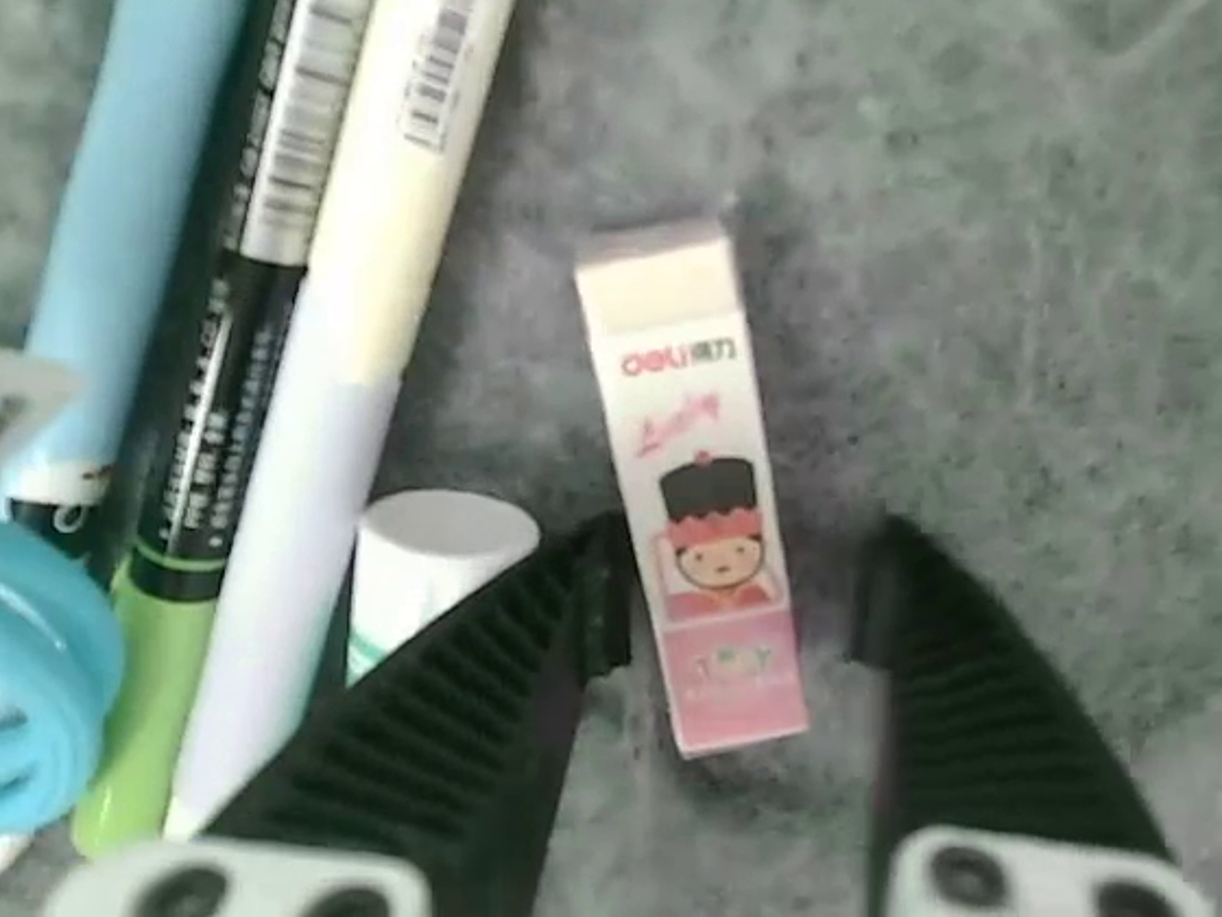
- I'm wondering whether the eraser is less wide than 4 cm.
[A] Yes
[B] No
- A
- Looking at this photo, what's the depth of the eraser?
[A] 10.6 cm
[B] 21.6 cm
- A
- How far is the white cap at x=426, y=546 away from the white pen at x=396, y=197?
[A] 2.2 cm
[B] 6.4 cm
[C] 3.7 cm
[D] 1.3 cm
- C
- Can you estimate how long the eraser is?
[A] 2.8 cm
[B] 6.2 cm
- B
